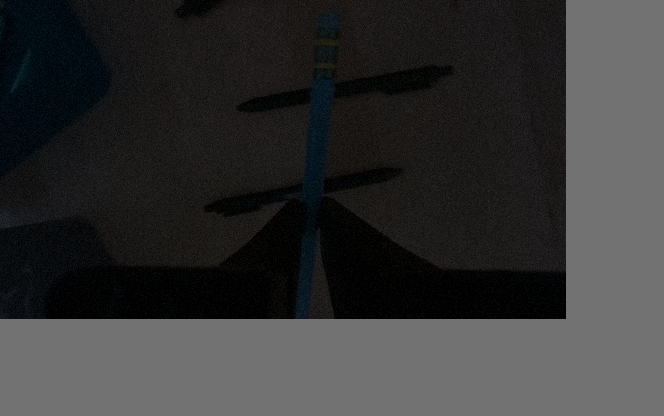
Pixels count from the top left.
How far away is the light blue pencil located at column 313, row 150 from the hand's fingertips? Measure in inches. roughly 1.1 inches
